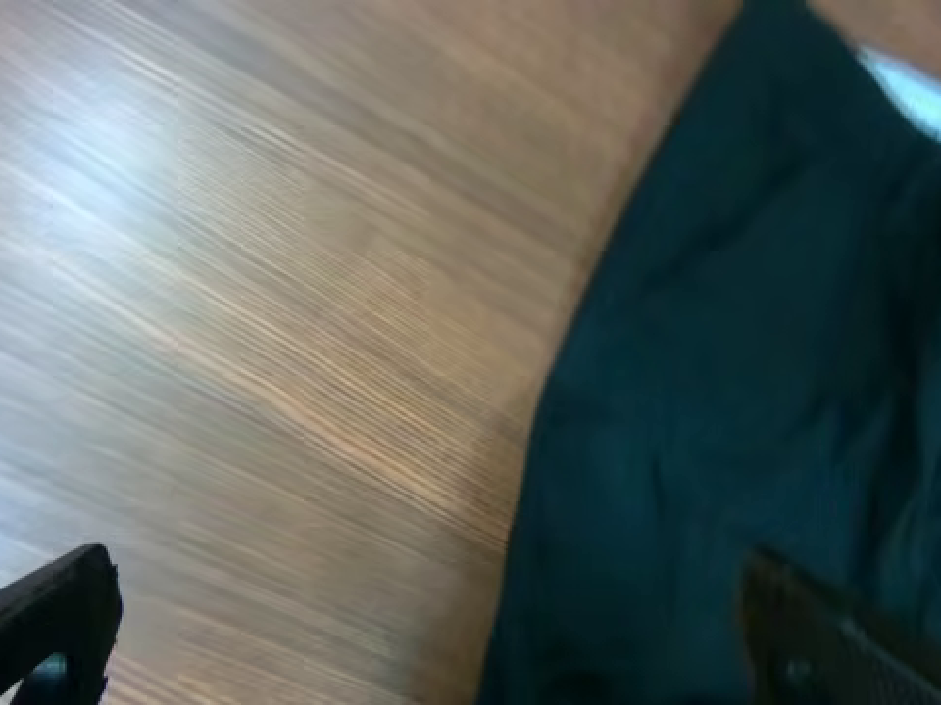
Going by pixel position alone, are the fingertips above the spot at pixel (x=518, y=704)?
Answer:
Yes.
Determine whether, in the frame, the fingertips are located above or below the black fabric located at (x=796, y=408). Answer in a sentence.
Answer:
The fingertips appear below the black fabric located at (x=796, y=408) in the frame.
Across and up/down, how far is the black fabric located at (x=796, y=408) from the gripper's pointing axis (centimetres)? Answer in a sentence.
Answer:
You'd move 19.8 centimetres to the right and 10.5 centimetres down.
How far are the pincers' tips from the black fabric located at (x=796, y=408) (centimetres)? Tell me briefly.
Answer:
31.7 centimetres, roughly.
